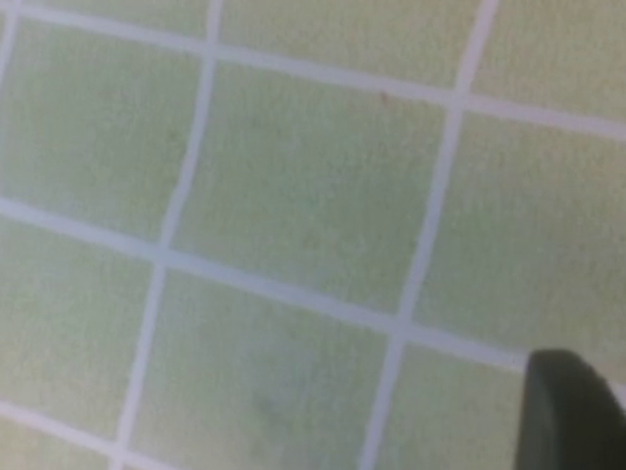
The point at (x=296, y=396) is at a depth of 17.0 cm.
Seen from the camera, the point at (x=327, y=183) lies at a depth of 16.9 cm.
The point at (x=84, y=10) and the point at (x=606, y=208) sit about 10.7 cm from each other.
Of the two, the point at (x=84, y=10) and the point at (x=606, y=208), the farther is the point at (x=84, y=10).
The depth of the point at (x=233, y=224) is 17.5 cm.
